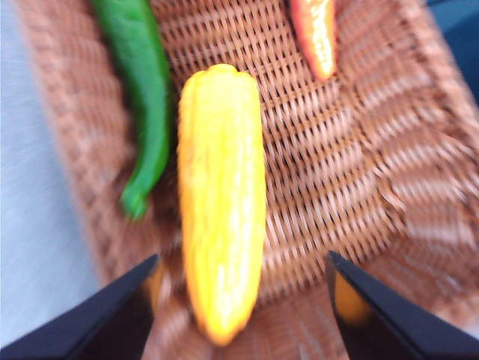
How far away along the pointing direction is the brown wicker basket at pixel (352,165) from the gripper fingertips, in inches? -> 4.1 inches
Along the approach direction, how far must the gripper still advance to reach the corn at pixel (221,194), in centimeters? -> 4.7 centimeters
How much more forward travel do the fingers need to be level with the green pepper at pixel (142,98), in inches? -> 3.8 inches
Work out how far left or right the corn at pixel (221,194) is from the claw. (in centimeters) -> Left 1.2 centimeters
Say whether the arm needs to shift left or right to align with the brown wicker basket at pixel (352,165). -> Right
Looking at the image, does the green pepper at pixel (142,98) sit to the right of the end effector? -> No
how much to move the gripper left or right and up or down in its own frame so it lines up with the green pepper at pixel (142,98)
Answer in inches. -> Left 2.4 inches and up 1.8 inches
